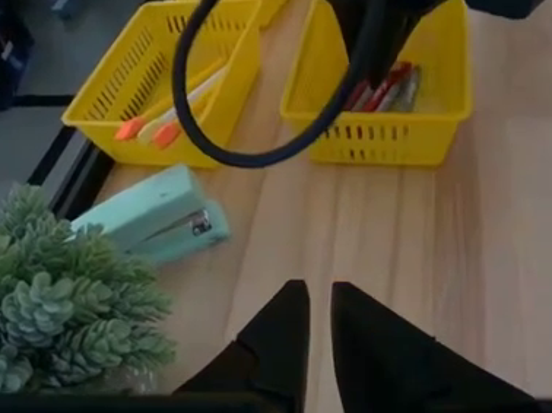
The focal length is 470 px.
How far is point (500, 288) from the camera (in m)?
0.262
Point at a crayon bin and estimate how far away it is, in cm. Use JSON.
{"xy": [373, 139], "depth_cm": 29.8}
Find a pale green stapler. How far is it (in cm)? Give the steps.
Position in the image: (161, 221)
Edge pixels: (132, 187), (168, 260)
Apparent size = sqrt((168 - 132)^2 + (260 - 187)^2) = 81 px
Real size: about 5.3 cm
Depth = focal length * real size / apparent size = 470 * 5.3 / 81 = 30.8 cm
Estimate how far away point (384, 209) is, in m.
0.306
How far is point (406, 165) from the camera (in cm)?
32.4
